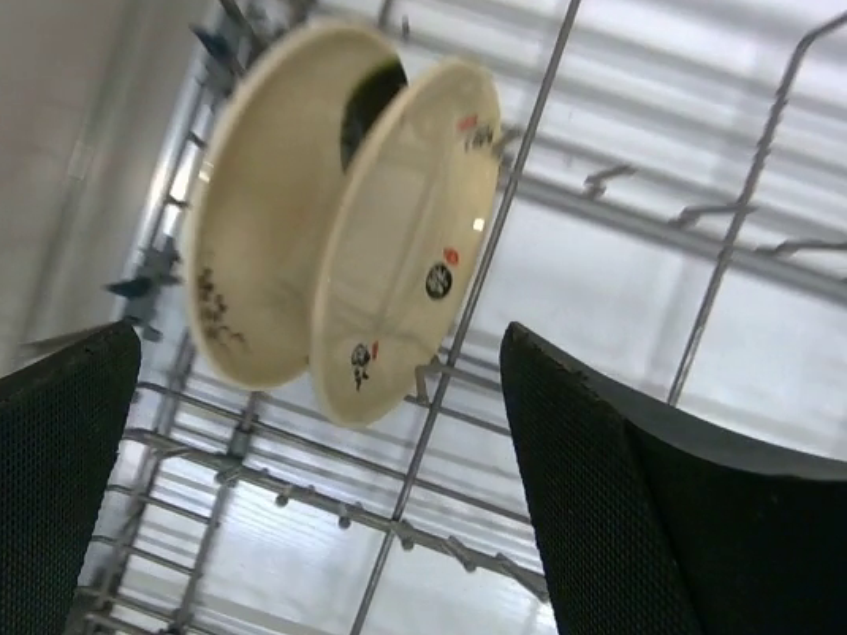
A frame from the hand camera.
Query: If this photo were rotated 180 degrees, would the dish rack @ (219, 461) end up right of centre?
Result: Yes.
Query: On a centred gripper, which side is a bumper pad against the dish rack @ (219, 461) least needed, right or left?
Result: Right.
